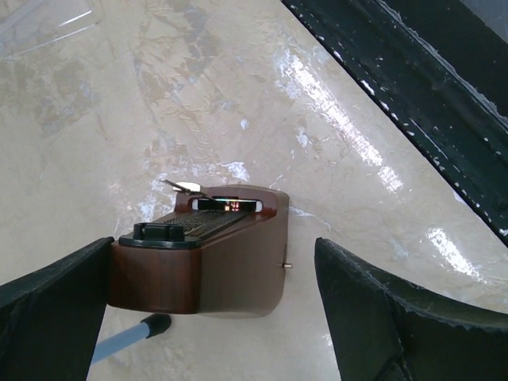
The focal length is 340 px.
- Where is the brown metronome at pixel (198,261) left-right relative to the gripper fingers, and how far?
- Left 5 mm.
